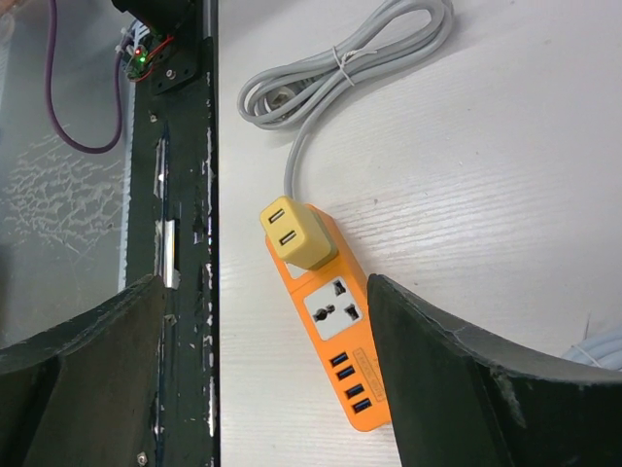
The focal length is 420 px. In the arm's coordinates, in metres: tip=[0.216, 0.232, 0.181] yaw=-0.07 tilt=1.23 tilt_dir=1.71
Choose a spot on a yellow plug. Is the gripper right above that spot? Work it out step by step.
Yellow plug: pixel (294, 229)
Spot straight below the gripper: (392, 319)
Error right in the image ~ -0.037 m
Error up in the image ~ 0.052 m
Image right, in the arm's axes = (cos(yaw), sin(yaw)) = (cos(-0.07), sin(-0.07)) = (0.998, -0.070)
Image up, in the arm's axes = (-sin(yaw), cos(yaw)) = (0.070, 0.998)
Move = error right * image right + error up * image up = -0.037 * (0.998, -0.070) + 0.052 * (0.070, 0.998) = (-0.033, 0.054) m
New position = tip + move = (0.216, 0.232) + (-0.033, 0.054) = (0.183, 0.286) m
Length of the move = sqrt((-0.033)**2 + 0.054**2) = 0.063 m
Lined up (within 0.02 m)? 0.063 >= 0.02, so no
